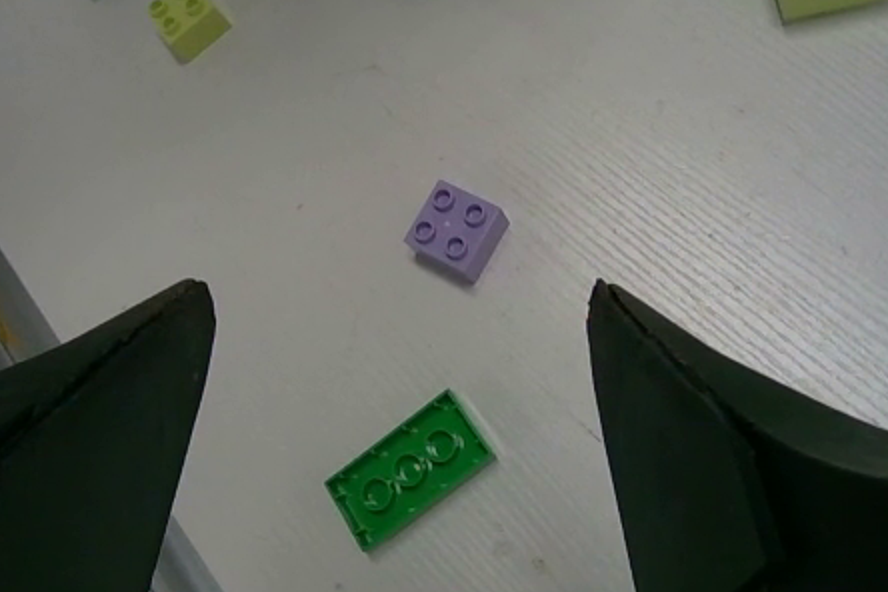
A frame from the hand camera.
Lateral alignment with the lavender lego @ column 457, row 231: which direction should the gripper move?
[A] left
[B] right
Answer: B
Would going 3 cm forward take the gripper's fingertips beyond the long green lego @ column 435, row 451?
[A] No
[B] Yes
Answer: A
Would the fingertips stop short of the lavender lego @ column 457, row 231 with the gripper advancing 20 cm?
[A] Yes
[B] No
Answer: B
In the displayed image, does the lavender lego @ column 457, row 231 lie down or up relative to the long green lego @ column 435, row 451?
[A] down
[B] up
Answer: B
